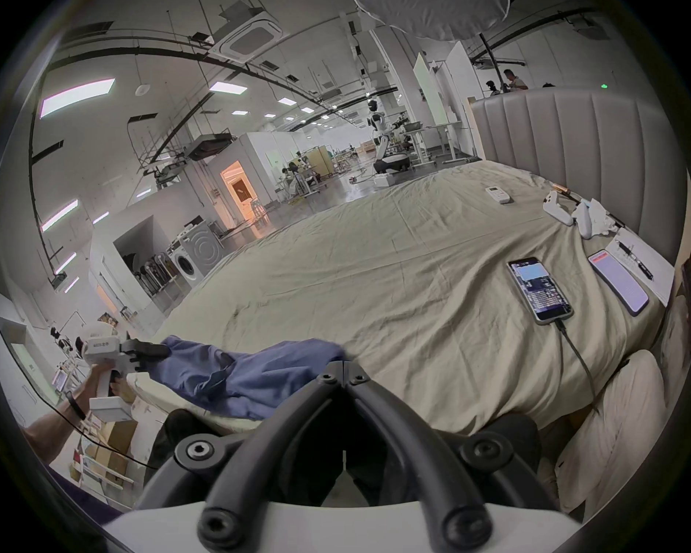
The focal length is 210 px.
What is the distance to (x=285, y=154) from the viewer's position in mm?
6582

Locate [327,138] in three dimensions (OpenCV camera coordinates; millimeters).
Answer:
(-636, -4878, 6350)

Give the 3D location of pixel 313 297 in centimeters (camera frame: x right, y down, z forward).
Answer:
(-7.7, 5.1, 49.6)

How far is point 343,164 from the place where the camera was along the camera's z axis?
653.4 cm

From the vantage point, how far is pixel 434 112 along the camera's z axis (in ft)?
9.807

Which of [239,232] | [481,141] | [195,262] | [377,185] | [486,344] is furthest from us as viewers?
[239,232]

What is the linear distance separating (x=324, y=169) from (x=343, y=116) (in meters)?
2.092

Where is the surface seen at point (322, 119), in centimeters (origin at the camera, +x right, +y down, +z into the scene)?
(-81.3, -556.6, 598.8)

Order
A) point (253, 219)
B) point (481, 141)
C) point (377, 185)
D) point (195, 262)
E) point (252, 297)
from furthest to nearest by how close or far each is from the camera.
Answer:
point (253, 219)
point (377, 185)
point (195, 262)
point (481, 141)
point (252, 297)

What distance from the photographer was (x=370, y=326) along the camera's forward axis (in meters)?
0.354

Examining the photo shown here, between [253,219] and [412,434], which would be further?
[253,219]

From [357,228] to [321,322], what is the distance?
0.439 m

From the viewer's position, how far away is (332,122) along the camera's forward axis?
6.030m

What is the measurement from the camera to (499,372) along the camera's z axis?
7.76 inches

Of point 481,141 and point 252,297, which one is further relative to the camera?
point 481,141

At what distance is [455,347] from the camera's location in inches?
10.06

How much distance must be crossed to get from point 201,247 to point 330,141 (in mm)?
6103

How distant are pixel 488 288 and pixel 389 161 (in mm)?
3893

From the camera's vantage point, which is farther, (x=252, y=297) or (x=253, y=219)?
(x=253, y=219)

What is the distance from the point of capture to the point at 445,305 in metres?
0.323

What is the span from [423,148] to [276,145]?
5.408 meters

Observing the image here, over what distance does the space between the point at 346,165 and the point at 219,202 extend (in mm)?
4959

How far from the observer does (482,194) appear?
579 millimetres
